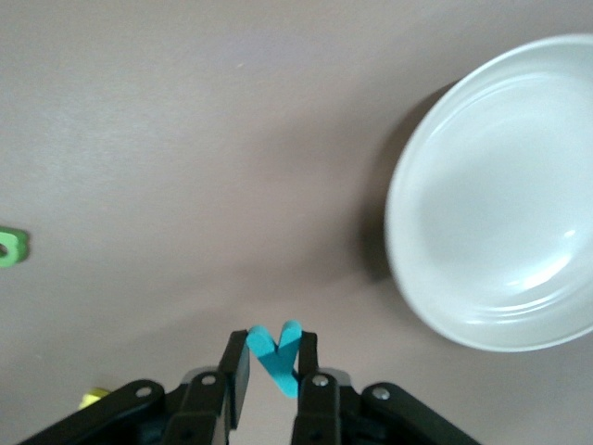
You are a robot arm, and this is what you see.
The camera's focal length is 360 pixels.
i need the depth for the spot at pixel column 508, row 169
Use centimeters.
Answer:
about 23.2 centimeters
Is the spot at pixel column 38, row 382 less than 52 centimeters from the camera?
Answer:
yes
Judging from the image, how far is the beige plate at column 500, row 195 from the spot at pixel column 196, row 85 in centimeters?
Answer:
about 20.6 centimeters
Range to the spot at pixel column 31, row 229 in centimeters?
Answer:
about 22.9 centimeters
camera to the beige plate at column 500, row 195 distance pls
Use centimeters.
Answer:
about 23.7 centimeters
How far would I have to move to get from the spot at pixel column 457, row 191 to the spot at pixel column 508, row 169 in a straight line in centimeters?
Answer:
about 3.6 centimeters
